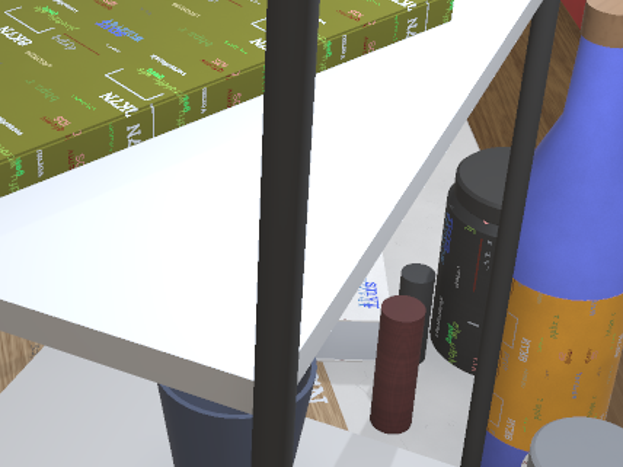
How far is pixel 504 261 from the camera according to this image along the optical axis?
0.670m

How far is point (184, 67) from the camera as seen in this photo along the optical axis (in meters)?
0.458

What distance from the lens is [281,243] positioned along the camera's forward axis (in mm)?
304

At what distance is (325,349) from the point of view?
2.796ft

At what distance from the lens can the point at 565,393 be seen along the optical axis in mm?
714

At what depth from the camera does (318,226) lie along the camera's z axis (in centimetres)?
40.1
